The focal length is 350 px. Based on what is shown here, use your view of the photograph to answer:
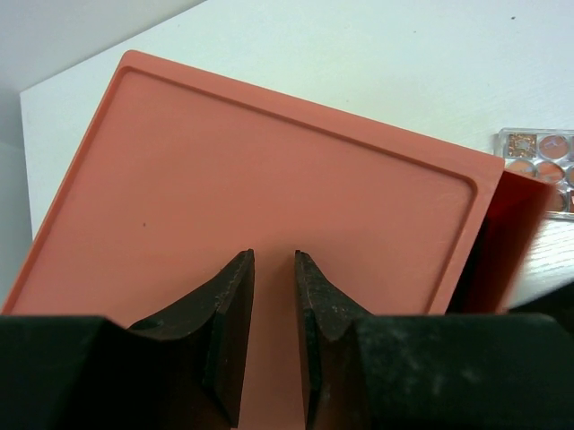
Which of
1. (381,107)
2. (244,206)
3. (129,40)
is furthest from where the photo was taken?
(129,40)

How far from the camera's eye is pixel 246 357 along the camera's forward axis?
0.142m

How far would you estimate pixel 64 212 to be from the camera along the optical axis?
0.182m

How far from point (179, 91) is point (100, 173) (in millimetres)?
59

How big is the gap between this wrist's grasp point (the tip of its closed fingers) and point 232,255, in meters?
0.021

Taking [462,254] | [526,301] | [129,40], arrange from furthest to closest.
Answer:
[129,40]
[526,301]
[462,254]

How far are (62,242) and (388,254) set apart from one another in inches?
6.38

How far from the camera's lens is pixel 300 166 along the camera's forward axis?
154 mm

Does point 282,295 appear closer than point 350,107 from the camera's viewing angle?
Yes

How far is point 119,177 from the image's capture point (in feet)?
0.577

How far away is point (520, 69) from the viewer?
27.3cm

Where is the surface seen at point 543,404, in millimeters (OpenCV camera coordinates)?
(22, 16, 30)

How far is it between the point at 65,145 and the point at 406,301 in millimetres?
402

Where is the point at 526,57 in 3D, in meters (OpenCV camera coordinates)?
(0.186, -0.124, 0.274)

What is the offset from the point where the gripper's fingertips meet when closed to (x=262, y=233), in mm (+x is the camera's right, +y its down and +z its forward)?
(-6, -11, 6)

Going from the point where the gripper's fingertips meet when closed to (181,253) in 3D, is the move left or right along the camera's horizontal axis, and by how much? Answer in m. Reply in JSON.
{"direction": "left", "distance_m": 0.044}

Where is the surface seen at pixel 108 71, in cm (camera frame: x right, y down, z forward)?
(-20.3, -16.1, 38.7)

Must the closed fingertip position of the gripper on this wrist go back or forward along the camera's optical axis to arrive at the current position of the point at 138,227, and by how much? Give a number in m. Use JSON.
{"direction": "forward", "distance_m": 0.022}

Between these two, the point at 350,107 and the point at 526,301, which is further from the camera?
the point at 350,107

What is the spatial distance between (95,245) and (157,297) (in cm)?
4.4

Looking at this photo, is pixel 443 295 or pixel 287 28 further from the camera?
pixel 287 28

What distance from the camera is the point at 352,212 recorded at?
146 millimetres

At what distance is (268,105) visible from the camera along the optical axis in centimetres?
15.8

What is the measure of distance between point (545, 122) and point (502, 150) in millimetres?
37

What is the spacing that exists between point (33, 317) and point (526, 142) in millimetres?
312

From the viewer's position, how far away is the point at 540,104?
265 millimetres

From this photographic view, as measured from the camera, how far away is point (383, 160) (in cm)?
14.5
